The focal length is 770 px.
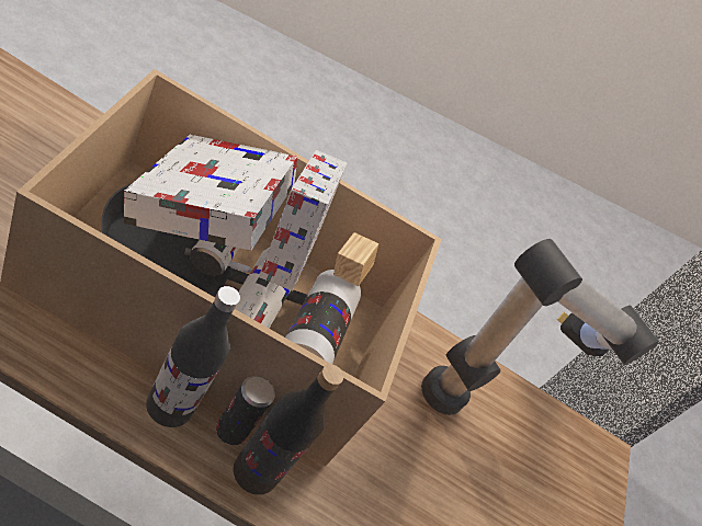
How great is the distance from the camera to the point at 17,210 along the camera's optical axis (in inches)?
43.13

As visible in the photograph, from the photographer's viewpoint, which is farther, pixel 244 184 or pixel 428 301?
pixel 428 301

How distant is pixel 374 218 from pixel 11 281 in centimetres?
62.3

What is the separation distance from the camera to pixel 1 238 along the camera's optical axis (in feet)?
4.175

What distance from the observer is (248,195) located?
1.201 m

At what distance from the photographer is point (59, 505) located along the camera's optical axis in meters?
0.623

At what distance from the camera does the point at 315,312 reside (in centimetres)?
125.4

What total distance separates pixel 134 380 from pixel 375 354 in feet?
1.326

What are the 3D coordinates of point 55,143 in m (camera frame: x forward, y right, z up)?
(1.453, -0.560, 0.227)

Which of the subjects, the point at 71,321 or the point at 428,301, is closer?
the point at 71,321

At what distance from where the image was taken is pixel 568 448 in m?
1.529

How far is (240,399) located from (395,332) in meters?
0.287

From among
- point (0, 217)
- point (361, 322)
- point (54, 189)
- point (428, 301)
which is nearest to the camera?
point (54, 189)

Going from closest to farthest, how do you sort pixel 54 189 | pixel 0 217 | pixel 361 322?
pixel 54 189 → pixel 0 217 → pixel 361 322

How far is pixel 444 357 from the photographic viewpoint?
5.048 ft

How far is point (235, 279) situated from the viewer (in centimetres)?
136.2

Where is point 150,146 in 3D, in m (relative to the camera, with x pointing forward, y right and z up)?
(1.464, -0.382, 0.223)

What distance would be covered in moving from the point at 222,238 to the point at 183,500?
44.30 inches

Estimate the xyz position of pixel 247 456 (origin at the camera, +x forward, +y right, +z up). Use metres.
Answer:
(1.143, -0.155, -0.289)

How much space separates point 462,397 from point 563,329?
245 mm

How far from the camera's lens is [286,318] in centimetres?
142.3

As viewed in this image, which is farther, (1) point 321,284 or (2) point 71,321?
(1) point 321,284

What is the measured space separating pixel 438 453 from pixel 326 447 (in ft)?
0.825
